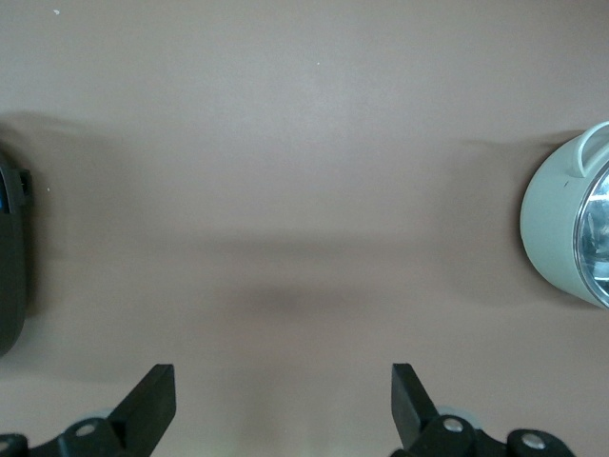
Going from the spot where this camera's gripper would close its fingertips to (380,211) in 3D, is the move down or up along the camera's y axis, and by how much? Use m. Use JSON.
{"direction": "up", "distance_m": 0.094}

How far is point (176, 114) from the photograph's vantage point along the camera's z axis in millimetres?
527

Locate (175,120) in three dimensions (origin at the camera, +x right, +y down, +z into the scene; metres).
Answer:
(-0.190, -0.162, 0.529)

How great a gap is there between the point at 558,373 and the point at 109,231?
756 millimetres

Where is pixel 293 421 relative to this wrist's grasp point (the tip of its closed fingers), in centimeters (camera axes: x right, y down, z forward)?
(-1.3, 25.7, 45.8)

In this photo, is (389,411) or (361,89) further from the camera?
(389,411)

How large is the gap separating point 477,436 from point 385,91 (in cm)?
49.8

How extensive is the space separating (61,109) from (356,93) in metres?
0.423

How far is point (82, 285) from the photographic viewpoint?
1.886 feet

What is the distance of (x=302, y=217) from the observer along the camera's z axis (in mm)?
556

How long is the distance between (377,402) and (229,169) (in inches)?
17.65

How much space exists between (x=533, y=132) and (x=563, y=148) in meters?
0.049

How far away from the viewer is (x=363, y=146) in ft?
1.760

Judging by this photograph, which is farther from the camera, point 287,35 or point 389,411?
point 389,411

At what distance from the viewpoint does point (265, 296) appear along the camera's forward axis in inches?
22.81

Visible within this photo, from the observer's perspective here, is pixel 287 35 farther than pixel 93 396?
No

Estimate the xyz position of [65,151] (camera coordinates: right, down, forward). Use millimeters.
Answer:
(-355, -118, 536)

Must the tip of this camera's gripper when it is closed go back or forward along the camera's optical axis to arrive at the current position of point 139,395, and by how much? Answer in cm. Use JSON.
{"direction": "back", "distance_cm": 4.3}

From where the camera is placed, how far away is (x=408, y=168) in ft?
1.782

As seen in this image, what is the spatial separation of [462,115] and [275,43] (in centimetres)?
28.5

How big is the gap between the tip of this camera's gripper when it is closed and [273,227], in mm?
402

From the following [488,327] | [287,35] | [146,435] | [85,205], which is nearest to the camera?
[146,435]

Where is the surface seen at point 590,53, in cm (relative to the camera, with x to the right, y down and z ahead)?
(39.6, -25.0, 51.3)

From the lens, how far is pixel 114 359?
1.966ft

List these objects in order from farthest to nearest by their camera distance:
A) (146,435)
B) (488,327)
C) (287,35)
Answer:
(488,327), (287,35), (146,435)

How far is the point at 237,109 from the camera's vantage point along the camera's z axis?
52.6cm

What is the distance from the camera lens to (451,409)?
61.4 cm
